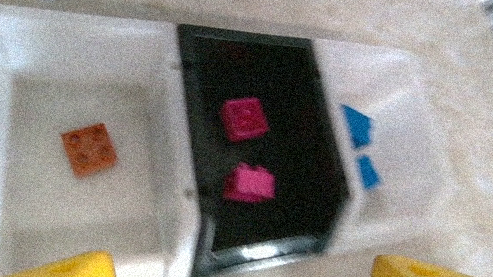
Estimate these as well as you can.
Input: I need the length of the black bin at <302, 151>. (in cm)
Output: 18.3
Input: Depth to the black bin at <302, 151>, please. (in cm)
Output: 29.7
